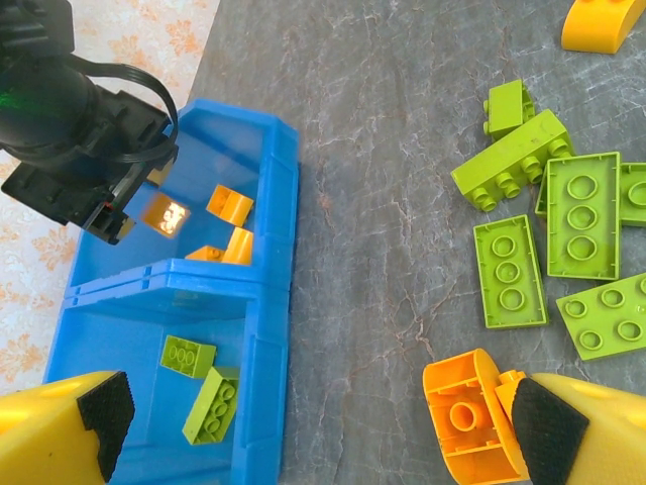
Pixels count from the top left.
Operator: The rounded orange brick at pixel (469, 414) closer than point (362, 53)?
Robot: Yes
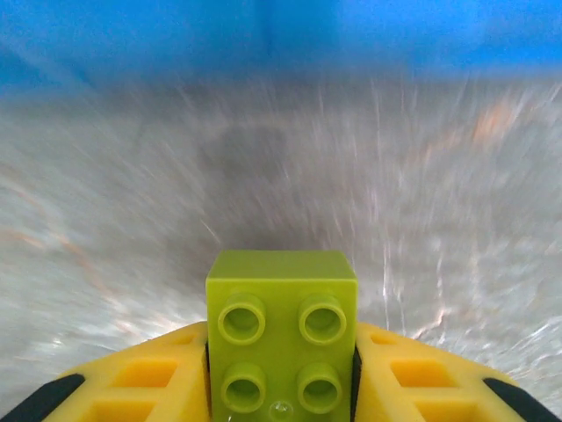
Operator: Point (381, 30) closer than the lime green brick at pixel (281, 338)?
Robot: No
